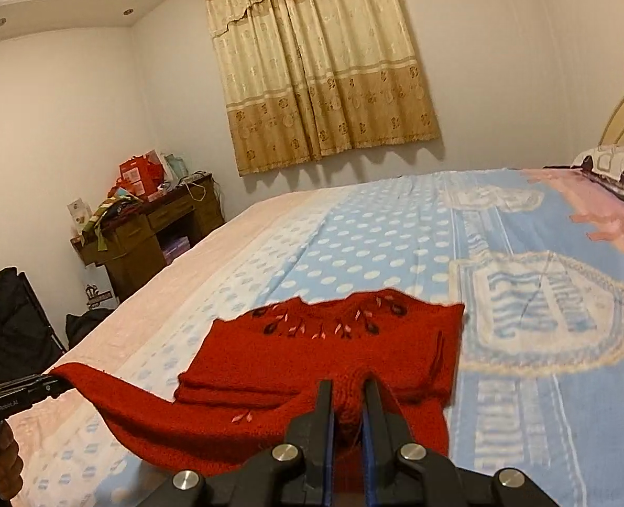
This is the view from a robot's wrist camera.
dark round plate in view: no
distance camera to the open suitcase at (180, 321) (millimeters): open suitcase not visible
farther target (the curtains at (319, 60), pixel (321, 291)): curtains at (319, 60)
